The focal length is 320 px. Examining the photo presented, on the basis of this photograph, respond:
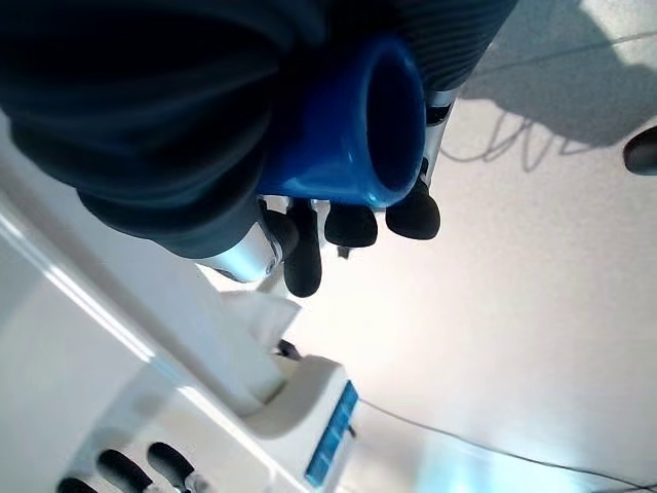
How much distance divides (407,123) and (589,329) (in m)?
0.803

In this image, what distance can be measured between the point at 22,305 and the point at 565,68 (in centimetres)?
60.7

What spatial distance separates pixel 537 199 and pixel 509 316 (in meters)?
0.304

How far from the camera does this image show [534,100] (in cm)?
46.4

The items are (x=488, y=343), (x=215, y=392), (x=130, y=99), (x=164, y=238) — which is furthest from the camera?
(x=488, y=343)

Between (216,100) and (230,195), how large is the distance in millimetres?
19

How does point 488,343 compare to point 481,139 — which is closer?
point 481,139

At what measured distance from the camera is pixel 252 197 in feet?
0.255

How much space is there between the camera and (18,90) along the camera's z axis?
0.040 metres

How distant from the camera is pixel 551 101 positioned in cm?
45.6

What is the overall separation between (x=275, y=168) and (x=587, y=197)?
61.9 cm

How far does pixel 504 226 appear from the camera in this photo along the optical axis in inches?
23.88

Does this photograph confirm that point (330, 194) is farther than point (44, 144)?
Yes

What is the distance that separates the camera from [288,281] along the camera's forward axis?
14.4 centimetres

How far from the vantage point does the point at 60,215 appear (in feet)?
0.488

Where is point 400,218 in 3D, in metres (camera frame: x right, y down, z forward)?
(0.037, -0.019, 0.136)

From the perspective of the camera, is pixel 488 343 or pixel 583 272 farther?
pixel 488 343

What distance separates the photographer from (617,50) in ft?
1.276

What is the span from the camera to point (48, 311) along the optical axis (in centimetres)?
15.3

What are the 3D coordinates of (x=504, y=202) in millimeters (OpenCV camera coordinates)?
(339, -107, 578)

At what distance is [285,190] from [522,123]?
54.3cm

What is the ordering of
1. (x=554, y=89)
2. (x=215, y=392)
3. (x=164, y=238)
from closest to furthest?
(x=164, y=238) → (x=215, y=392) → (x=554, y=89)

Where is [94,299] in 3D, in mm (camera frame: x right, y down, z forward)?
(-109, 18, 162)
